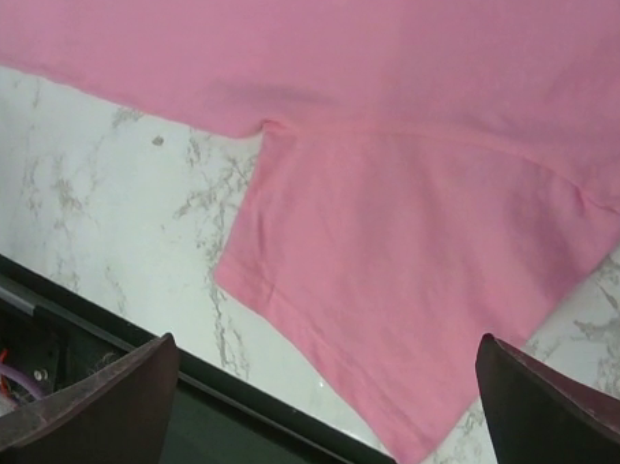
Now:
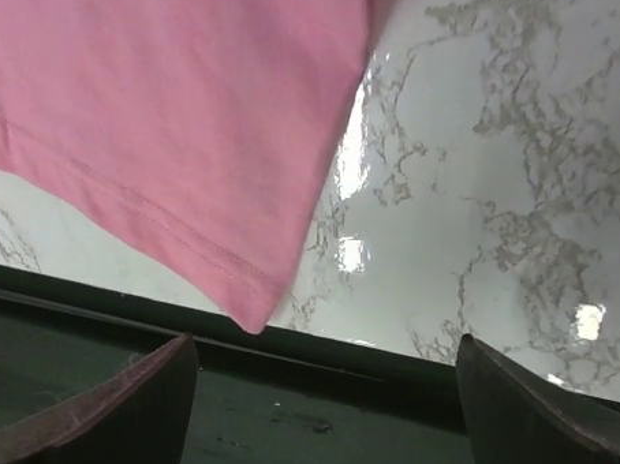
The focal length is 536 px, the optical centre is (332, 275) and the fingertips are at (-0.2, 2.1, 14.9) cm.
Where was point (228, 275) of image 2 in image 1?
[398, 428]
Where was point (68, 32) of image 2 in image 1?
[346, 257]
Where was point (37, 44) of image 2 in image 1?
[321, 255]
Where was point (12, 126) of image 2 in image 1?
[277, 291]
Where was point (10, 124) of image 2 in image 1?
[276, 289]
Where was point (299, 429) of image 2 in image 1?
out of view
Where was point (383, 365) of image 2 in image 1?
out of view
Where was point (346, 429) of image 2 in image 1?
out of view
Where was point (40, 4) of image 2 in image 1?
[333, 237]
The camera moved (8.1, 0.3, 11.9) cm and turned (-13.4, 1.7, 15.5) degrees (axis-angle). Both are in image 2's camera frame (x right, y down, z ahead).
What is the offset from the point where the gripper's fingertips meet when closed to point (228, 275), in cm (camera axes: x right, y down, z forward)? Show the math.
In image 1: (398, 428)
Lens distortion: small
Without the rotation = (398, 428) rotated by (13.4, -1.7, -15.5) degrees = (401, 280)
Shift in x = 401 - 228 = 173 px
Pixels from centre = 401 - 332 = 69 px
Depth = (focal length * move right - pixels from centre * move ahead) / shift = (536 * 8.1 - 69 * 11.9) / 173 = (4341.6 - 821.1) / 173 = 3520.5 / 173 = 20.3 cm
Right of the camera = (x - centre x) * depth / focal length = (228 - 332) * 20.3 / 536 = -3.9 cm
Down from the camera = (y - centre y) * depth / focal length = (275 - 275) * 20.3 / 536 = 0.0 cm
From the fingertips = (right, down, depth) - fingertips = (-3.9, 0.0, 20.3) - (-0.2, 2.1, 14.9) = (-3.7, -2.1, 5.4) cm
If I closed now, would that point be between the fingertips? no
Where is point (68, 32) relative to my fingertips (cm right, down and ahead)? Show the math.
In image 1: (346, 257)
Lens distortion: small
Without the rotation = (346, 257) rotated by (13.4, -1.7, -15.5) degrees = (308, 129)
Shift in x = 308 - 68 = 240 px
Pixels from centre = 308 - 332 = -24 px
Depth = (focal length * move right - pixels from centre * move ahead) / shift = (536 * 8.1 - (-24) * 11.9) / 240 = (4341.6 - (-285.6)) / 240 = 4627.2 / 240 = 19.3 cm
Right of the camera ≈ -9.6 cm
Down from the camera ≈ -8.9 cm
From the fingertips = (right, down, depth) - fingertips = (-9.6, -8.9, 19.3) - (-0.2, 2.1, 14.9) = (-9.4, -11.0, 4.4) cm
If I closed now, would that point be between the fingertips? no
